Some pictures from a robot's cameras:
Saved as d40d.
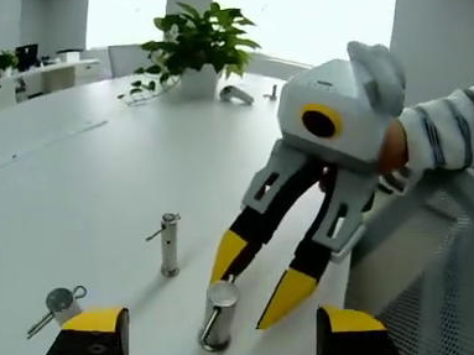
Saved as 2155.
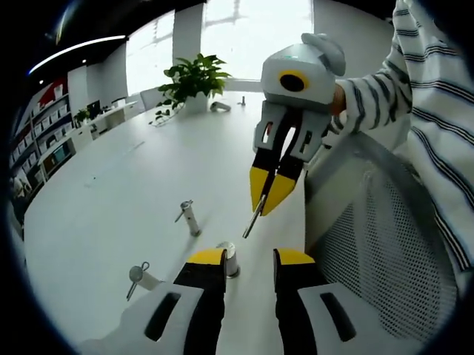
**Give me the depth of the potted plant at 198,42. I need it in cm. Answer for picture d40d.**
Looks like 80.5 centimeters.

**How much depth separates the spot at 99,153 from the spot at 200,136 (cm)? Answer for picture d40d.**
Just about 12.9 centimeters.

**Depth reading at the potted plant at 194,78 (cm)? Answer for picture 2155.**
Estimated at 68.2 centimeters.

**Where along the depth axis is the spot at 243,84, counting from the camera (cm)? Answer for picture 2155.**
It's about 212.5 centimeters away.

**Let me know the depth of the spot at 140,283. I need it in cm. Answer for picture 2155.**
Roughly 10.0 centimeters.

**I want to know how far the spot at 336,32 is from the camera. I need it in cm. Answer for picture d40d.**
201.8 centimeters.

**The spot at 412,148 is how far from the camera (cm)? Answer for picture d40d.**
That's 19.5 centimeters.

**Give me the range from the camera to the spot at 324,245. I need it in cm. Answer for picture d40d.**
Its depth is about 16.2 centimeters.

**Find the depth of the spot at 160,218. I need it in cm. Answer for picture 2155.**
The depth is 24.0 centimeters.

